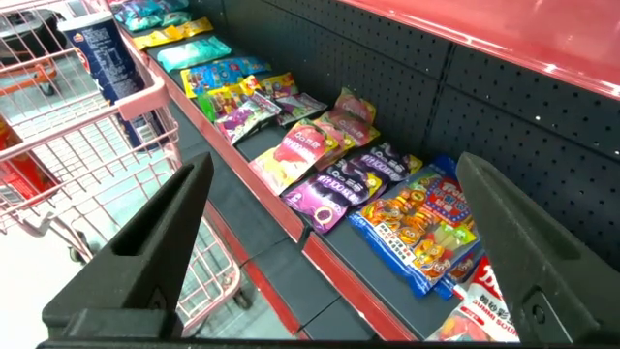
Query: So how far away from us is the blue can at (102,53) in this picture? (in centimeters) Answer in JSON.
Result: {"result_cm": 42.7}
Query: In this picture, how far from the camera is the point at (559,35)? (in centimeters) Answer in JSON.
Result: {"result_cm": 13.0}
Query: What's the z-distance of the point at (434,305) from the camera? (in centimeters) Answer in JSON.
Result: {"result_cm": 44.8}
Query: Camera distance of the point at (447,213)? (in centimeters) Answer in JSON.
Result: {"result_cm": 51.2}
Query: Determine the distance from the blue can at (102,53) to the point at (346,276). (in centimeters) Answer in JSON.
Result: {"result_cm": 46.9}
